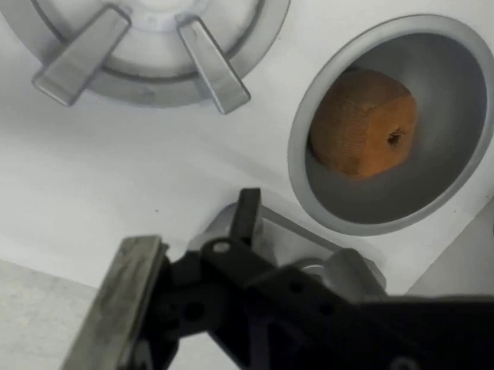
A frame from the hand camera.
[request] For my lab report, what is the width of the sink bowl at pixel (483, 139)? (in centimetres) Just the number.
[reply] 17.5
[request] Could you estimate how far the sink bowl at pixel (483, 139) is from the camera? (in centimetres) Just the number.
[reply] 34.4
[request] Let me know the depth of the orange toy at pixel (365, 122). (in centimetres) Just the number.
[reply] 30.1
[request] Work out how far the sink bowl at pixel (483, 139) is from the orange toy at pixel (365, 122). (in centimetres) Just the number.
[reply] 10.9
